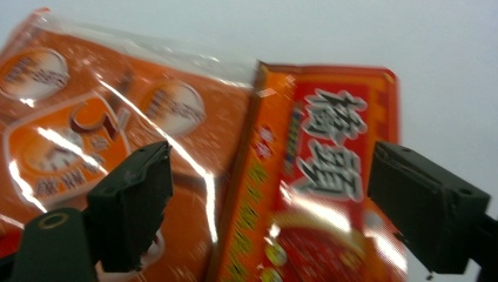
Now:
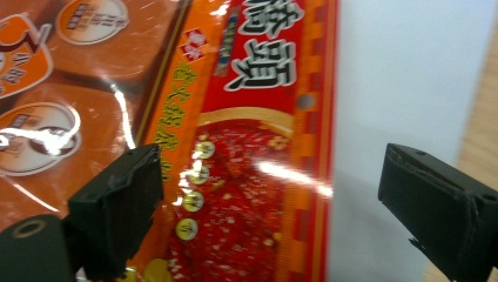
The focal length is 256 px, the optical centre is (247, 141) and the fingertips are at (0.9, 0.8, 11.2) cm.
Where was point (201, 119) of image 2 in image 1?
[273, 222]
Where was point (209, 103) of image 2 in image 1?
[278, 204]
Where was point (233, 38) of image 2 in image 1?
[297, 135]
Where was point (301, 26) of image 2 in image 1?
[365, 140]
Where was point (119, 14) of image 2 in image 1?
[196, 106]
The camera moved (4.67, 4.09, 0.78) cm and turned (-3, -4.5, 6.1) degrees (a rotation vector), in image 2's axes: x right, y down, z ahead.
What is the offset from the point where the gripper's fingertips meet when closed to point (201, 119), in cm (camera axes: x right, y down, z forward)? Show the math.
Match in image 1: (273, 222)
Lens distortion: small
Corrected for the turn = (273, 222) rotated by (3, 4.5, -6.1) degrees = (301, 204)
Shift in x = 301 − 201 = 100 px
Pixels from centre = 301 − 247 = 54 px
Depth = (focal length × move right − pixels from centre × move ahead) ÷ shift = (256 × 4.67 − 54 × 0.78) ÷ 100 = (1195.52 − 42.12) ÷ 100 = 1153.4 ÷ 100 = 11.5 cm
Right of the camera = (x − centre x) × depth ÷ focal length = (201 − 247) × 11.5 ÷ 256 = -2.1 cm
Down from the camera = (y − centre y) × depth ÷ focal length = (119 − 141) × 11.5 ÷ 256 = -1.0 cm
Offset = (right, down, depth) − fingertips = (-2.1, -1.0, 11.5) − (0.9, 0.8, 11.2) = (-3.0, -1.8, 0.3) cm
Is that point where the fingertips would close? maybe
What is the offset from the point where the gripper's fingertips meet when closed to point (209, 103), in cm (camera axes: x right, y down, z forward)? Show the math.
Match in image 1: (278, 204)
Lens distortion: small
Corrected for the turn = (278, 204) rotated by (3, 4.5, -6.1) degrees = (304, 186)
Shift in x = 304 − 209 = 95 px
Pixels from centre = 304 − 247 = 57 px
Depth = (focal length × move right − pixels from centre × move ahead) ÷ shift = (256 × 4.67 − 57 × 0.78) ÷ 95 = (1195.52 − 44.46) ÷ 95 = 1151.06 ÷ 95 = 12.1 cm
Right of the camera = (x − centre x) × depth ÷ focal length = (209 − 247) × 12.1 ÷ 256 = -1.8 cm
Down from the camera = (y − centre y) × depth ÷ focal length = (103 − 141) × 12.1 ÷ 256 = -1.8 cm
Offset = (right, down, depth) − fingertips = (-1.8, -1.8, 12.1) − (0.9, 0.8, 11.2) = (-2.7, -2.6, 0.9) cm
Is that point where the fingertips would close? no
